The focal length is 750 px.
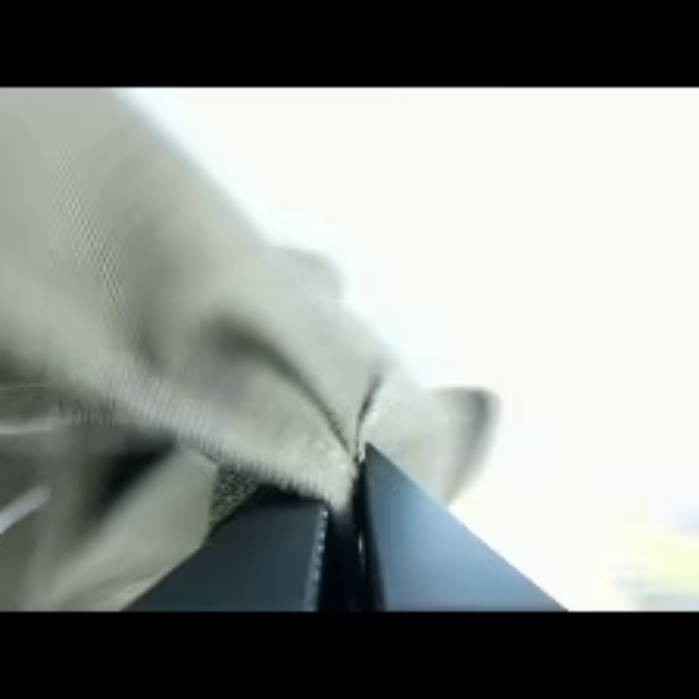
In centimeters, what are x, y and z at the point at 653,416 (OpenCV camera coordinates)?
(16.4, 2.8, 37.6)

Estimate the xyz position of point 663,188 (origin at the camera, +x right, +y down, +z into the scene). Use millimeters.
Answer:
(166, -85, 370)

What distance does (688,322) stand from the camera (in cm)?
37.7

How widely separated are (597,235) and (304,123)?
0.497ft

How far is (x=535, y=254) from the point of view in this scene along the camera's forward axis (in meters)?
0.35

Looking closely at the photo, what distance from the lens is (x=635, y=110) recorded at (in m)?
0.36

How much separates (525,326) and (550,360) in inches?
0.84

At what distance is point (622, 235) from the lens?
36.6cm

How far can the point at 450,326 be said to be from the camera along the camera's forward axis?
34.6 cm

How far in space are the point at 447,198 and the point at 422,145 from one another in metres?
0.03

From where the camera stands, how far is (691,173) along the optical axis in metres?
0.37

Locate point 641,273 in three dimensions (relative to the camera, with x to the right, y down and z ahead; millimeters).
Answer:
(155, -44, 369)

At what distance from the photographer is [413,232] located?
33.9 centimetres

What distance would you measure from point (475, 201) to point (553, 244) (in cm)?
4.5

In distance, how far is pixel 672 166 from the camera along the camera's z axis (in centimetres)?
37.1

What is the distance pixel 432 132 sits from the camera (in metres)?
0.34

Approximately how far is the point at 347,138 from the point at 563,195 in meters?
0.11

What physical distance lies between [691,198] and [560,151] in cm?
7.6
